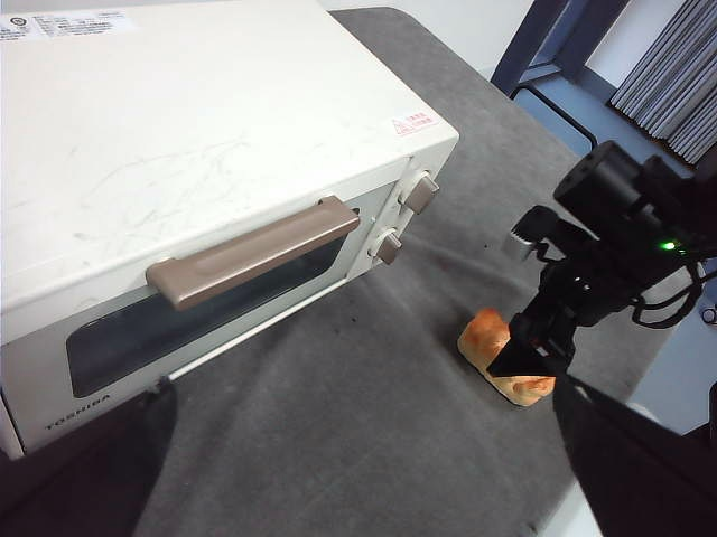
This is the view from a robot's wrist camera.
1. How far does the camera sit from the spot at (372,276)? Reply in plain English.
The camera is separated from the spot at (372,276) by 57.2 centimeters.
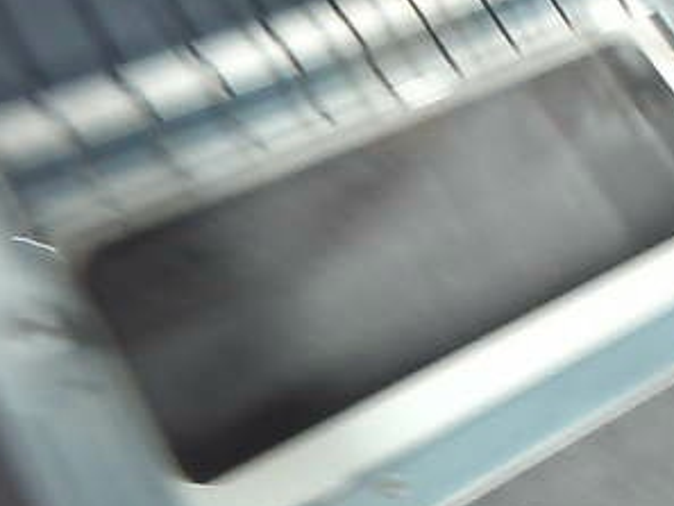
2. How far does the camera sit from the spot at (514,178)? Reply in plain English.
The camera is separated from the spot at (514,178) by 40.4 centimeters.
